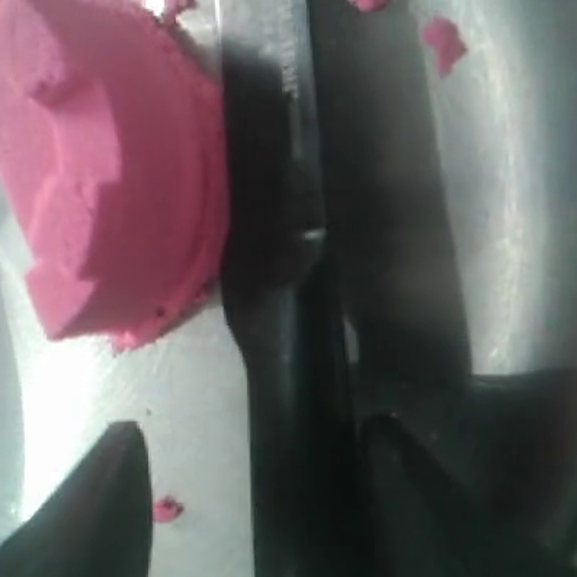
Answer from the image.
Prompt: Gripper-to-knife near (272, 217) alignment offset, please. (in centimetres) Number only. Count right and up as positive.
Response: [0.5, 4.9]

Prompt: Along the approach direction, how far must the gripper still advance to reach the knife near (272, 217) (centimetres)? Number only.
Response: 1.1

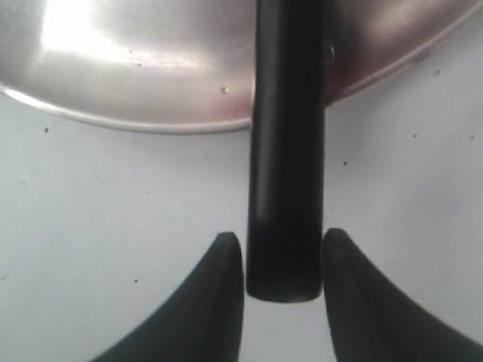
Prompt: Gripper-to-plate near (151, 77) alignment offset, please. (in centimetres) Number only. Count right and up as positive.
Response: [-4.2, 5.1]

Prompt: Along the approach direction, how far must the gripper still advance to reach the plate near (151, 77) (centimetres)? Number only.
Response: 5.0

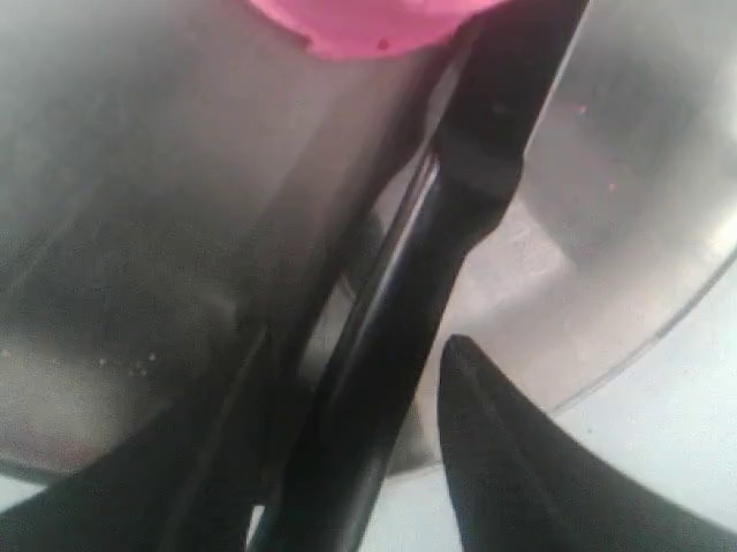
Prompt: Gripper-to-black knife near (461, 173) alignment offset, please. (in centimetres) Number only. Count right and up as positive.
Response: [1.6, 5.0]

